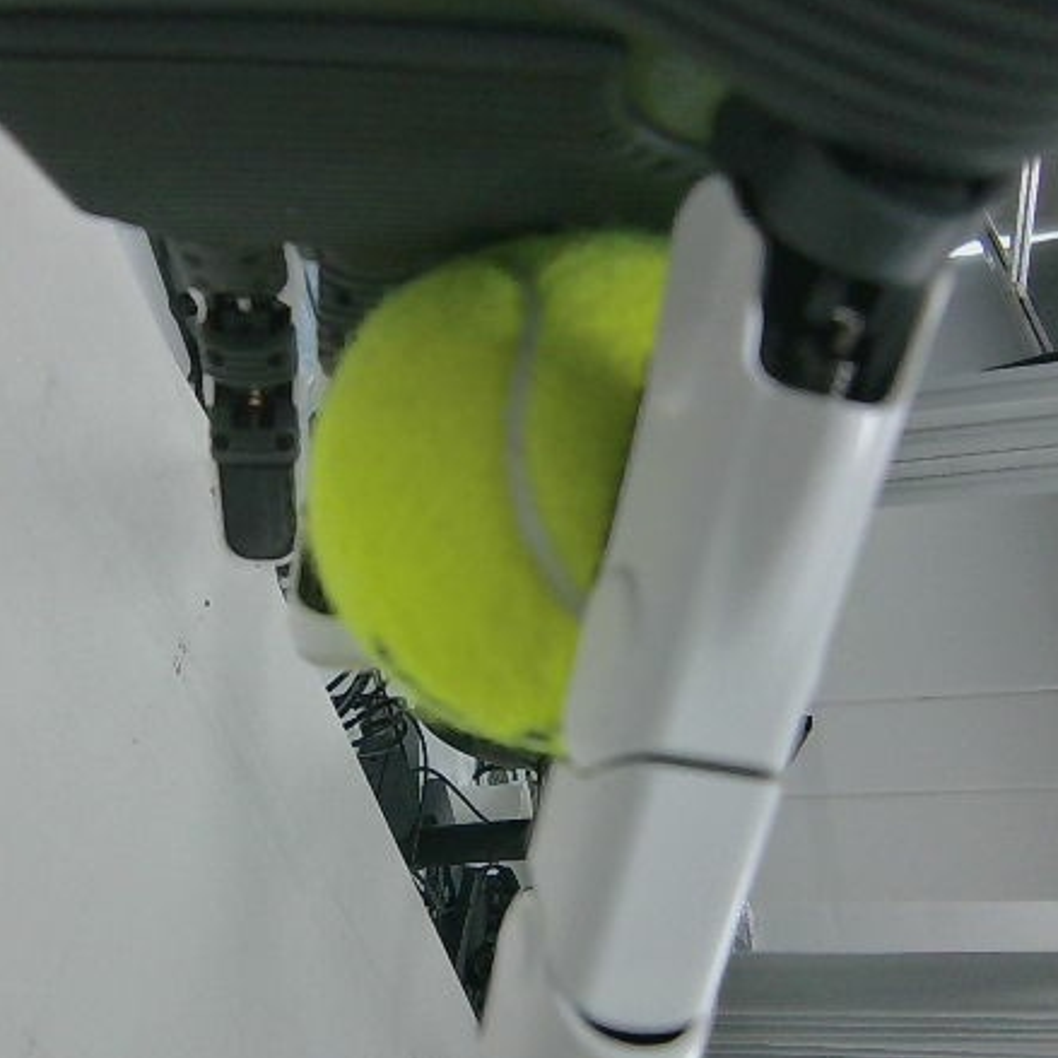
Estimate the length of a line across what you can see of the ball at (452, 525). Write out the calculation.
Physical size ≈ 4.6 cm
Edges: (412, 704), (516, 243)
Apparent size = sqrt((516 - 412)^2 + (704 - 243)^2) = 473 px
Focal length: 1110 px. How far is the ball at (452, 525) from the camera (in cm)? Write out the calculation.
Distance = focal length * physical size / apparent size = 1110 * 4.6 / 473 = 10.8 cm
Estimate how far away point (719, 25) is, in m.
0.063
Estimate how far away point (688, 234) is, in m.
0.083
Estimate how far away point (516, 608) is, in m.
0.103
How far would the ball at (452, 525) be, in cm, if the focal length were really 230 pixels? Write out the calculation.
Distance = focal length * physical size / apparent size = 230 * 4.6 / 473 = 2.2 cm
